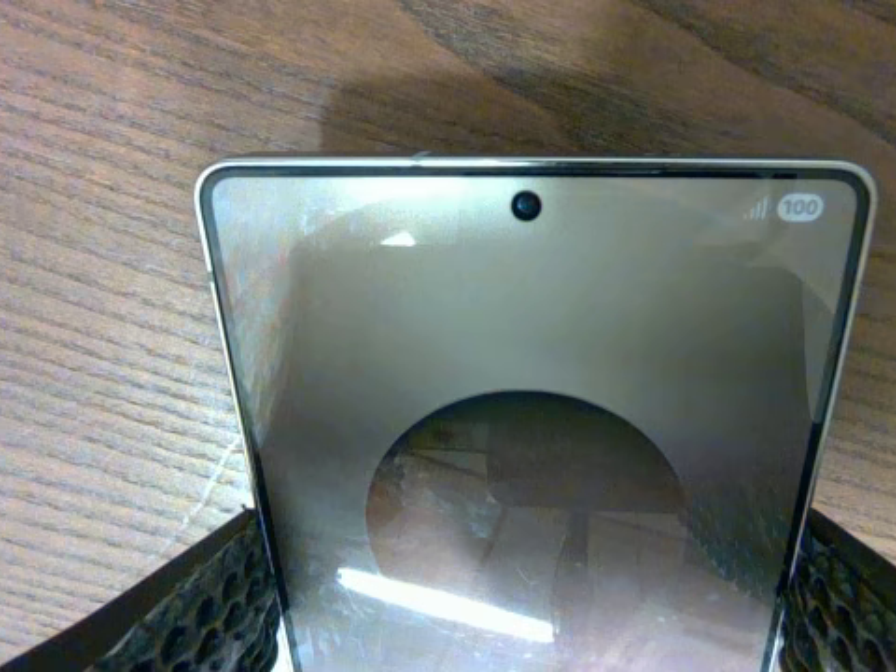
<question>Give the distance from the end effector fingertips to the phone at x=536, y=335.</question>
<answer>My estimate: 38 mm.</answer>
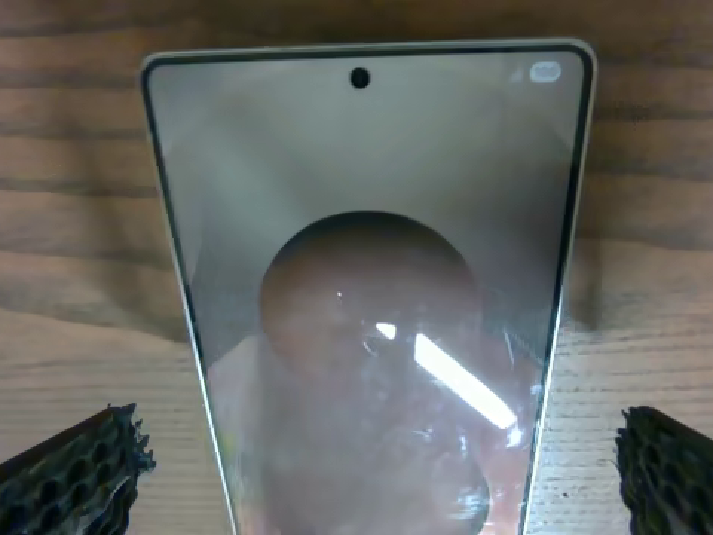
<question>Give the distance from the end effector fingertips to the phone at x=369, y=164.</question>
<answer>My estimate: 53 mm.</answer>
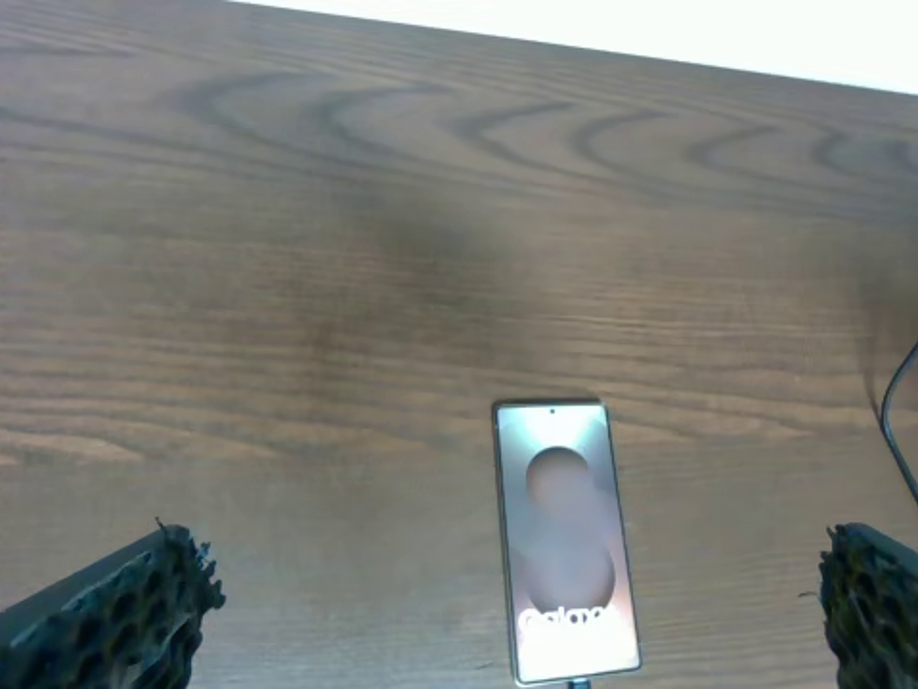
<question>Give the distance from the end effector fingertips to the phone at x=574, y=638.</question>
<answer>My estimate: 300 mm.</answer>
